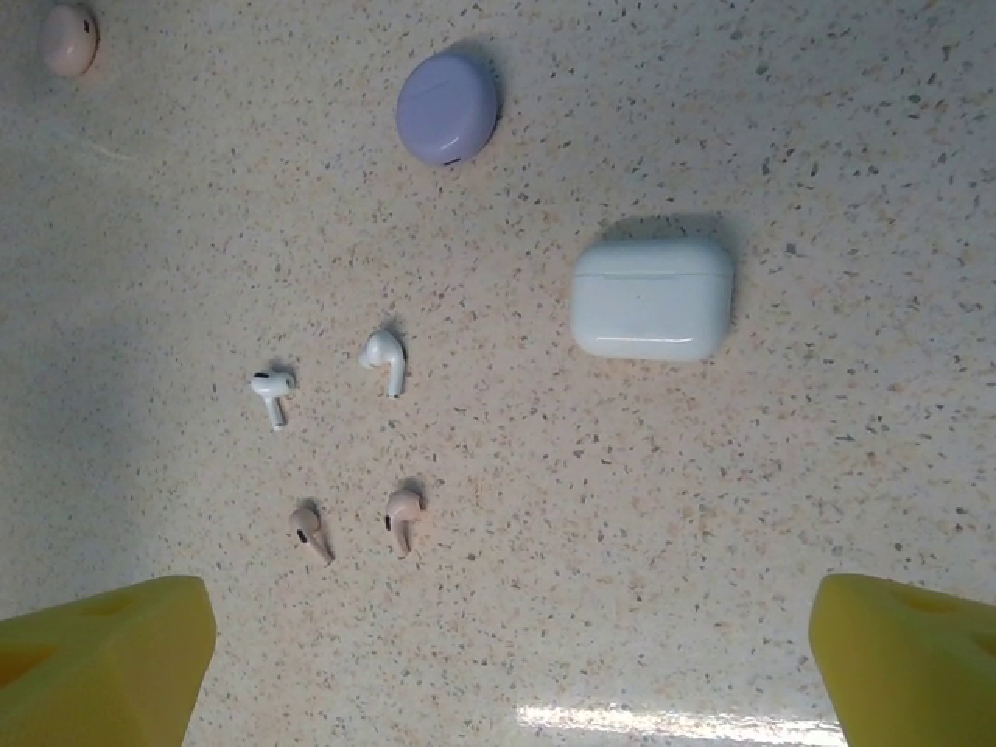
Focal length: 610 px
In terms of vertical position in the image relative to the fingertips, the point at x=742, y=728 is further down.
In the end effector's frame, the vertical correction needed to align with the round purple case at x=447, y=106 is 6 cm up.
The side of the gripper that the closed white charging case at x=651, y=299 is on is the right.
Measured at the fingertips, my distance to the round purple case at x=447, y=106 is 23 cm.
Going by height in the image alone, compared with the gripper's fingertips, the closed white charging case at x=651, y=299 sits higher.
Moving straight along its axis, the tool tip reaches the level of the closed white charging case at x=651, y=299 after 14 cm.
